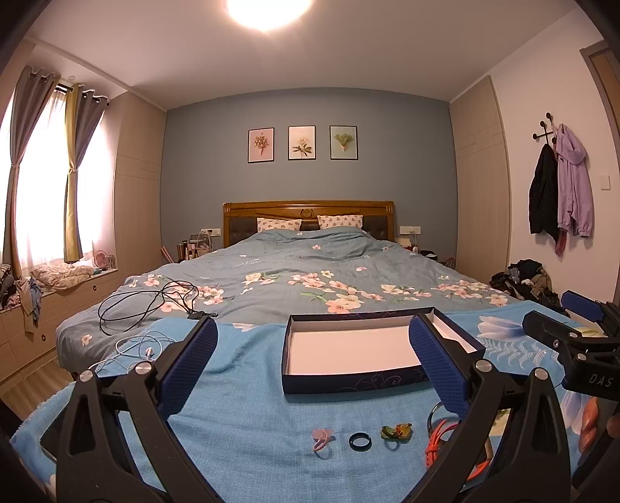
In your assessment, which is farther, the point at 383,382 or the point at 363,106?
the point at 363,106

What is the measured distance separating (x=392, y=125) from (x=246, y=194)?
5.945ft

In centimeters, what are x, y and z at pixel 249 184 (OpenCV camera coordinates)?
(-68.5, -70.7, 247.7)

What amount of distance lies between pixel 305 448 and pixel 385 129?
9.159 ft

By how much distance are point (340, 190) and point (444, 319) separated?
2.197 metres

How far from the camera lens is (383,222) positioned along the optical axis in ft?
7.859

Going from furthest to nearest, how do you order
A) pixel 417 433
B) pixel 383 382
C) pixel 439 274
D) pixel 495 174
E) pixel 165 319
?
pixel 495 174 → pixel 439 274 → pixel 165 319 → pixel 383 382 → pixel 417 433

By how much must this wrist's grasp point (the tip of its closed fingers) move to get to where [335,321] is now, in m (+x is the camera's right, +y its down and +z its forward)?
(0.044, 0.102, 0.311)

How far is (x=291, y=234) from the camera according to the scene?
216.3 cm

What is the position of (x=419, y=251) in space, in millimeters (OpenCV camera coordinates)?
(1220, 19, 2532)

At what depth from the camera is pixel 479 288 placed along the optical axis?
86.3 centimetres

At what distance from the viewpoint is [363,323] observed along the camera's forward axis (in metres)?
0.441

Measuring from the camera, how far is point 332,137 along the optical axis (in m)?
2.383

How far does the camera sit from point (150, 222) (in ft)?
7.722

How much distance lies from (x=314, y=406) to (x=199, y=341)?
0.215 meters

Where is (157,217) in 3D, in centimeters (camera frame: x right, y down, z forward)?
(-192.1, -39.7, 249.9)

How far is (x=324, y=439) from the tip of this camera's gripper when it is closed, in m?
0.166

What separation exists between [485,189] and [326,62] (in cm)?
200.1

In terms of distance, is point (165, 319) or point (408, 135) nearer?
point (165, 319)

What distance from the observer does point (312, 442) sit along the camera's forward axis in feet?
0.596

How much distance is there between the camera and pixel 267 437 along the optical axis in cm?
18.5

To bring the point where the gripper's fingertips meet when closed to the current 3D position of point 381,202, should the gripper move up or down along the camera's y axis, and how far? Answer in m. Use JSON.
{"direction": "up", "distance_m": 0.532}

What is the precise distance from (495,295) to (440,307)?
32.3cm

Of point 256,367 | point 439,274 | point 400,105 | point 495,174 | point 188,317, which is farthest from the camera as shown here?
point 400,105

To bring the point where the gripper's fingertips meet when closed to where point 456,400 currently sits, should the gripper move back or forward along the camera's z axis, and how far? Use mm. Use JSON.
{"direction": "back", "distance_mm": 72}

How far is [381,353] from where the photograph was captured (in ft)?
1.150

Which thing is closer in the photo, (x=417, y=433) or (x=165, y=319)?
(x=417, y=433)
